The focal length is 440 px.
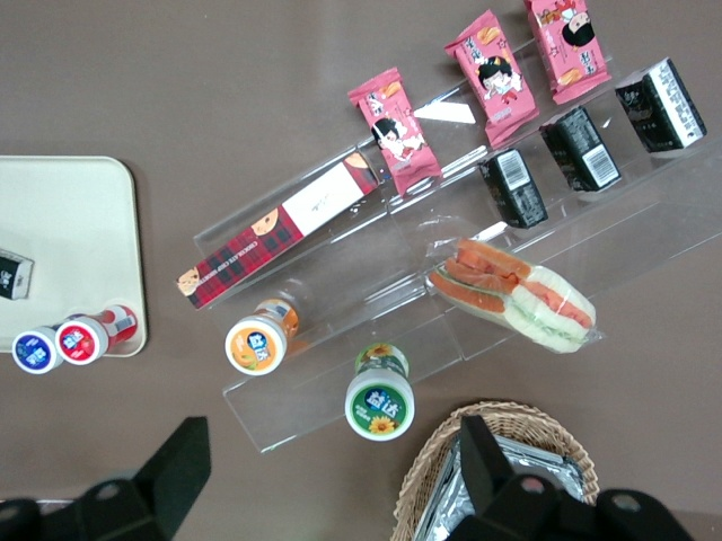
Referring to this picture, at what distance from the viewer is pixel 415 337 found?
41.1cm

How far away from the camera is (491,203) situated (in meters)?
0.523

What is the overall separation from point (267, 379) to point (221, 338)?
186 millimetres

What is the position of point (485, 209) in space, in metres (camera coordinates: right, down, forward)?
(0.145, -0.075, 0.525)

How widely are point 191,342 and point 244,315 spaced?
0.091 meters

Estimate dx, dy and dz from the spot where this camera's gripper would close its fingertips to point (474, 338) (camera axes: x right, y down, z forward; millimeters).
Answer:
(112, 10, 254)

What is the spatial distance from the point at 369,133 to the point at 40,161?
1.400 feet

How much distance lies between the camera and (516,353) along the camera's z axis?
56.2cm

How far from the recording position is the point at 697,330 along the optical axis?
54.0 centimetres

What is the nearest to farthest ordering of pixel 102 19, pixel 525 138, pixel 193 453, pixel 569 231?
pixel 193 453, pixel 569 231, pixel 525 138, pixel 102 19

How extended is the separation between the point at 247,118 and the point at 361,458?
476 millimetres

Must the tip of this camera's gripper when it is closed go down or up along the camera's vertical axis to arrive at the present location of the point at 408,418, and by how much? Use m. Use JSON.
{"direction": "down", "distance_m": 0.062}

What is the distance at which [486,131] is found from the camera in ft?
1.517

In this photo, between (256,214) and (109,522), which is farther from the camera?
(256,214)

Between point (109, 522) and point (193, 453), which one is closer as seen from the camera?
point (109, 522)

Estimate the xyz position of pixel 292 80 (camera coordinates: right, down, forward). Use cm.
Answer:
(-8.8, -22.8, 51.7)

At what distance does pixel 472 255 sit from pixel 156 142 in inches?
16.71

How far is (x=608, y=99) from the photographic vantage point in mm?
487

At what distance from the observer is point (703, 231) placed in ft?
1.242

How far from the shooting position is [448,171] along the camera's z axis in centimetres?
52.0

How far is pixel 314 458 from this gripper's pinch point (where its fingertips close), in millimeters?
507

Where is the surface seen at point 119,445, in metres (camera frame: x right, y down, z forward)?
(-0.361, 0.255, 0.629)

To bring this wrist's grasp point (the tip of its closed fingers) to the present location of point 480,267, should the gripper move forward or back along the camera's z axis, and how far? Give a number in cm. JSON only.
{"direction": "forward", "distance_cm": 18.4}

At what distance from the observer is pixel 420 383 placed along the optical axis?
1.901 ft

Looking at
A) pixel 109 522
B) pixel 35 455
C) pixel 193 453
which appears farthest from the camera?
pixel 35 455

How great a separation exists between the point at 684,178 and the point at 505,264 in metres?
0.199

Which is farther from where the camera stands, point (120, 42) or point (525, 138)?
point (120, 42)
